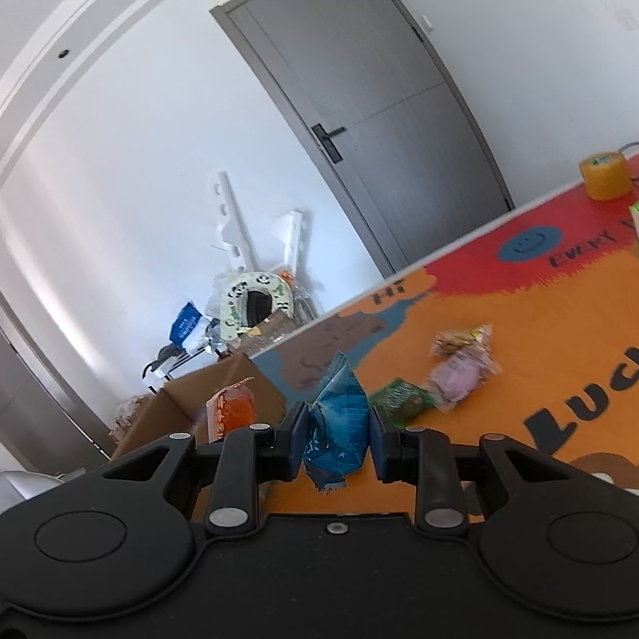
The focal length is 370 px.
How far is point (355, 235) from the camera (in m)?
1.908
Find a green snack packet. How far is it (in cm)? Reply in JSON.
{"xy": [404, 400], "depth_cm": 28.8}
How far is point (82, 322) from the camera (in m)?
2.140
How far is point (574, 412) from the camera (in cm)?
21.0
